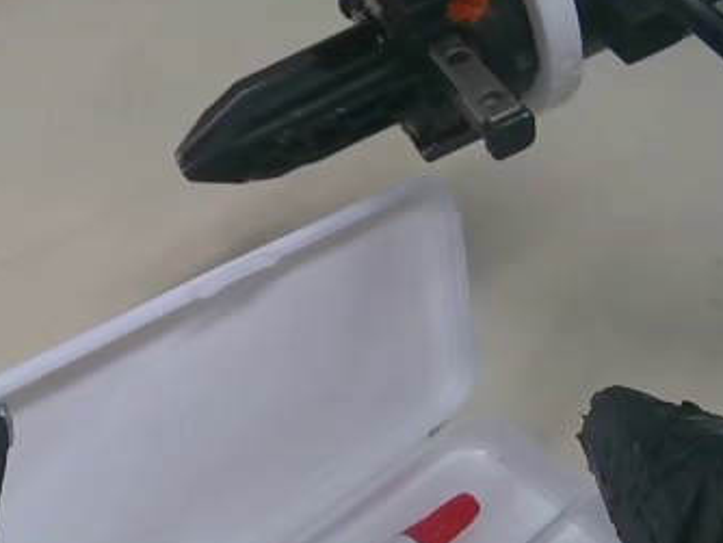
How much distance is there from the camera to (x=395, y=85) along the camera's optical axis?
261 mm

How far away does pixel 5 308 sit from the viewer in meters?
0.333

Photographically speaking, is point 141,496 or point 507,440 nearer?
point 141,496

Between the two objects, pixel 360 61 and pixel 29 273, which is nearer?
pixel 360 61

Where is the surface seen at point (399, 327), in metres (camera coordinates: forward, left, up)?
(0.301, -0.012, -0.020)

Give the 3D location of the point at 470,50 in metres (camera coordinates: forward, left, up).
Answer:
(0.253, -0.029, 0.061)

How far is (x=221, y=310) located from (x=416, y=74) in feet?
0.296

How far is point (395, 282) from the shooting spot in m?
0.294

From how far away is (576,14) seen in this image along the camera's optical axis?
0.859ft

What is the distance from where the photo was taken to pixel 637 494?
9.5cm

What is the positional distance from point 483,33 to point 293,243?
79mm

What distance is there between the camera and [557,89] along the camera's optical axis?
0.842ft

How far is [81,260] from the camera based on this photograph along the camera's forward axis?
1.191 ft

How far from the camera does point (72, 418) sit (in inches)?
8.19

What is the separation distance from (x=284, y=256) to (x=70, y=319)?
127mm

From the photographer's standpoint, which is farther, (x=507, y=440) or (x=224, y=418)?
(x=507, y=440)

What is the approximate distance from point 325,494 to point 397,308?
2.70 inches

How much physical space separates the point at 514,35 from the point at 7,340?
0.212 m

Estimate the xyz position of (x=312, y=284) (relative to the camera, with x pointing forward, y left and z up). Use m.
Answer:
(0.265, 0.015, -0.004)

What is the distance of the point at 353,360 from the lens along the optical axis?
0.288 metres
